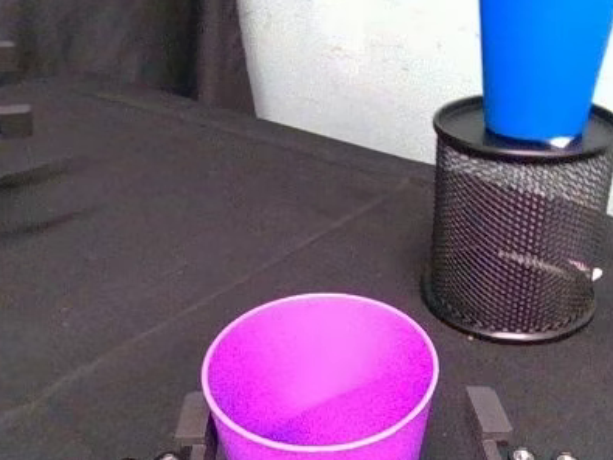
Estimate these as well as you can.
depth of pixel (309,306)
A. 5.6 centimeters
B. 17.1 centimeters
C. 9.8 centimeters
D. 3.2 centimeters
B
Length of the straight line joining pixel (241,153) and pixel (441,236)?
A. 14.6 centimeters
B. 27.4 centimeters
B
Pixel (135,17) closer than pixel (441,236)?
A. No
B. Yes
A
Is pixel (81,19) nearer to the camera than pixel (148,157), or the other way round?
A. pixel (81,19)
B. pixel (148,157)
B
